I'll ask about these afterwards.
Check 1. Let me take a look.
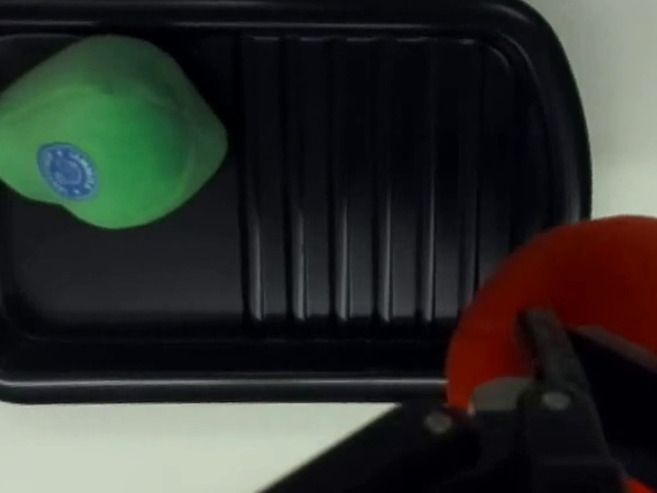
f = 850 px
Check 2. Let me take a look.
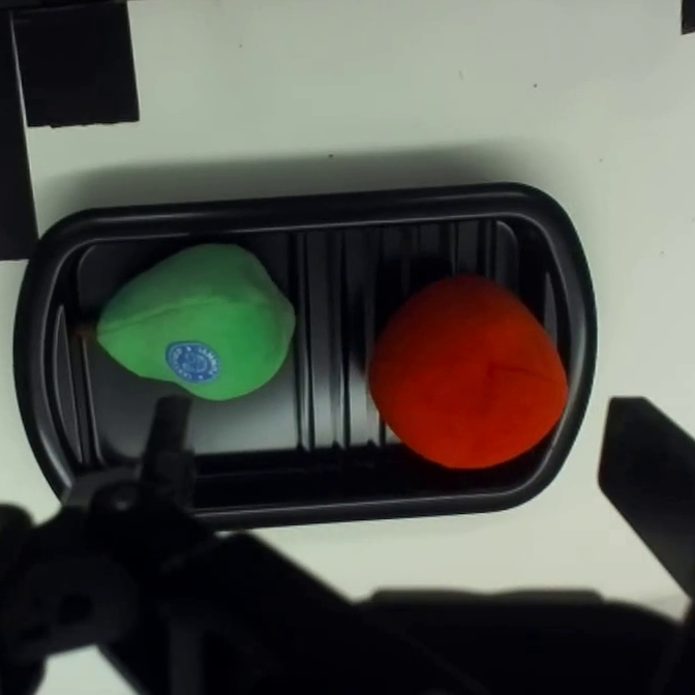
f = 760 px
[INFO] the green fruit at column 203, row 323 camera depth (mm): 292
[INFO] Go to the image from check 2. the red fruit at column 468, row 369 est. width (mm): 76
